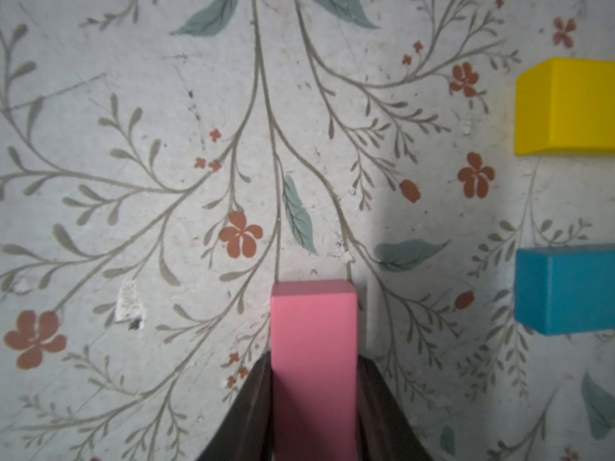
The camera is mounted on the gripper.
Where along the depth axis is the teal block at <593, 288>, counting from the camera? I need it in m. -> Roughly 0.096m
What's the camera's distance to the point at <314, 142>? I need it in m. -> Roughly 0.095m
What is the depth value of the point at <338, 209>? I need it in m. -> Roughly 0.098m
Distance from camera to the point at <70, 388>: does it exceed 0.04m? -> Yes
